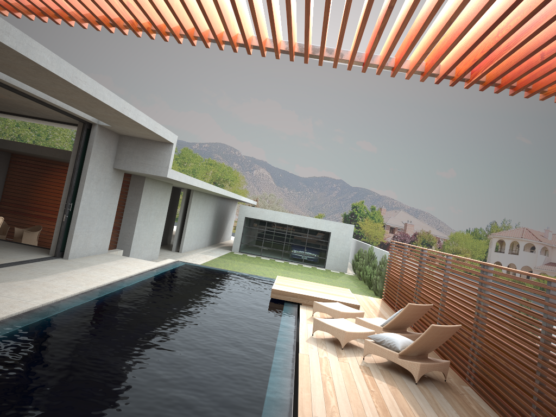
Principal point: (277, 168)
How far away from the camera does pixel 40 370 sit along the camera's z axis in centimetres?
470

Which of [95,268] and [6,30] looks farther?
[95,268]

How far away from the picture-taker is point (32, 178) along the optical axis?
16102mm

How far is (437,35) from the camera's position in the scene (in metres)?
2.79

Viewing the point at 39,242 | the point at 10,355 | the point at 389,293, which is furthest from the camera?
the point at 39,242

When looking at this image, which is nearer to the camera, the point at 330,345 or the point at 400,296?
the point at 330,345

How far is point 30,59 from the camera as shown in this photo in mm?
6077

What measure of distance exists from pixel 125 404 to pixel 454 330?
4.57 metres

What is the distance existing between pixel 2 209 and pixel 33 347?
12594 millimetres

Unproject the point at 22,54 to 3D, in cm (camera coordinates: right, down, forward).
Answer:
(-313, -140, 589)

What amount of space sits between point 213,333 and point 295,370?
345 cm

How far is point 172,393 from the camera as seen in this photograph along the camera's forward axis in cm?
469

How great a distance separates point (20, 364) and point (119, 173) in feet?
29.5

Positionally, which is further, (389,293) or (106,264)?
(389,293)

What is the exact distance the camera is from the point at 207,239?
92.2 ft

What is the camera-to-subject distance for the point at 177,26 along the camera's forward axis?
3601mm

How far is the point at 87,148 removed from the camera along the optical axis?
11.6 meters

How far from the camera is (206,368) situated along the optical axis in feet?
18.3

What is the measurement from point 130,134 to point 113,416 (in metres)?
9.30

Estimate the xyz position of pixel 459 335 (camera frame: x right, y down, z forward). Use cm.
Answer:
(284, 262, 749)

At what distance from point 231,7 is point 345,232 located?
25491 mm

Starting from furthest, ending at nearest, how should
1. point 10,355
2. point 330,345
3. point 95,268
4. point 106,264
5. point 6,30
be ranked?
point 106,264
point 95,268
point 330,345
point 6,30
point 10,355

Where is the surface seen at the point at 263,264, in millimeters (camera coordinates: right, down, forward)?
(-743, 4799, 23870)
